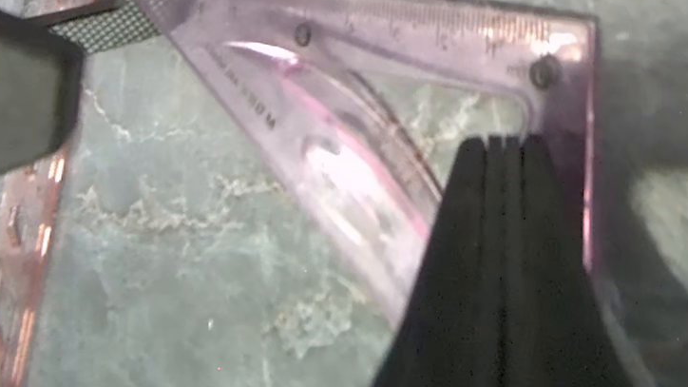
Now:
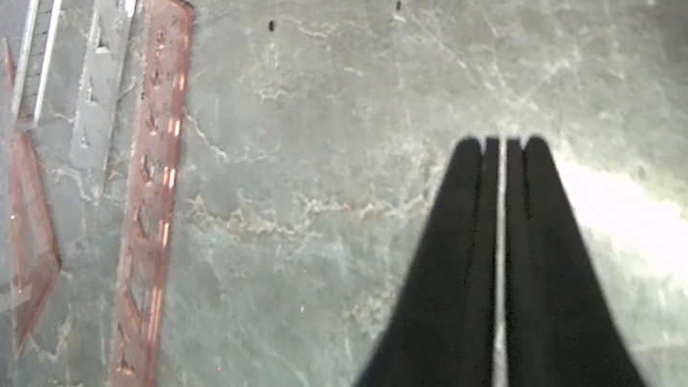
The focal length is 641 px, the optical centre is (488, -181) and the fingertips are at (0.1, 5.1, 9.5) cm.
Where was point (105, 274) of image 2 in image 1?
out of view
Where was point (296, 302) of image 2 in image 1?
[203, 315]
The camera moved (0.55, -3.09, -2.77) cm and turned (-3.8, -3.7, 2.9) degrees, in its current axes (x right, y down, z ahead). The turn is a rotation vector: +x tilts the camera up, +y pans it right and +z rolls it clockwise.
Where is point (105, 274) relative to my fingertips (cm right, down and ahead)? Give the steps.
In image 1: out of view, so can't triangulate
Depth ~ 24.9 cm
Right of the camera ~ -15.0 cm
Down from the camera ~ 16.5 cm
From the fingertips = (right, down, depth) - fingertips = (-15.0, 16.5, 24.9) - (0.1, 5.1, 9.5) = (-15.1, 11.4, 15.4) cm
Between the fingers? no
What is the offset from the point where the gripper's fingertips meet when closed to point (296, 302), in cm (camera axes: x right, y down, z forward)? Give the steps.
In image 1: (203, 315)
Lens distortion: small, but non-square pixels can throw off triangulation
Depth ~ 17.7 cm
Right of the camera ~ -5.3 cm
Down from the camera ~ 12.5 cm
From the fingertips = (right, down, depth) - fingertips = (-5.3, 12.5, 17.7) - (0.1, 5.1, 9.5) = (-5.4, 7.4, 8.2) cm
Between the fingers? no
